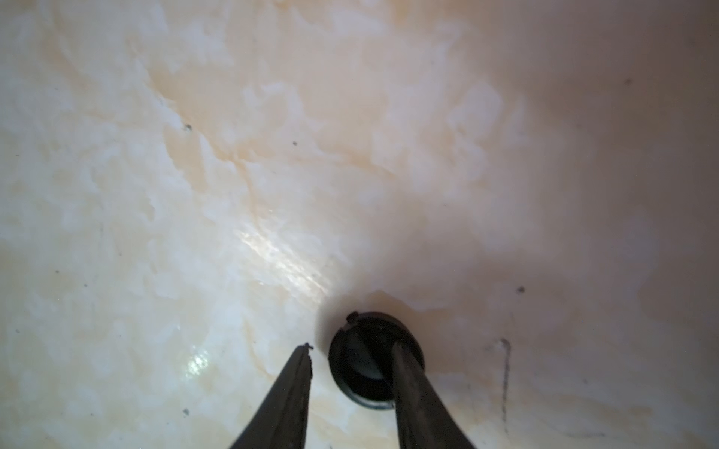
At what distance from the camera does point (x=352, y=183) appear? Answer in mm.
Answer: 94 millimeters.
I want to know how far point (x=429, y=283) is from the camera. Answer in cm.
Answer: 9.4 centimeters.
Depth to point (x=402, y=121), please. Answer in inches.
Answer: 3.5 inches.
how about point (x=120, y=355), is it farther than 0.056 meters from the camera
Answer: Yes.
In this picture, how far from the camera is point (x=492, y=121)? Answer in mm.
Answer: 83 millimeters.
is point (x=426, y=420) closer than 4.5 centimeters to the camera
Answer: No.
